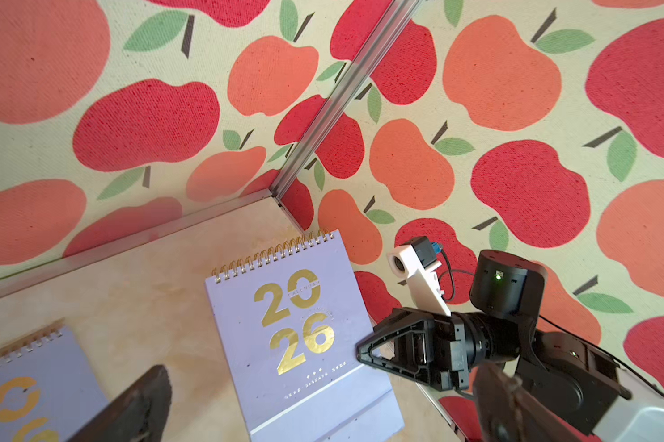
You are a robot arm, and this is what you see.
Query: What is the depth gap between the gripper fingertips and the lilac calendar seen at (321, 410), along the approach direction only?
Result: Close to 4.3 in.
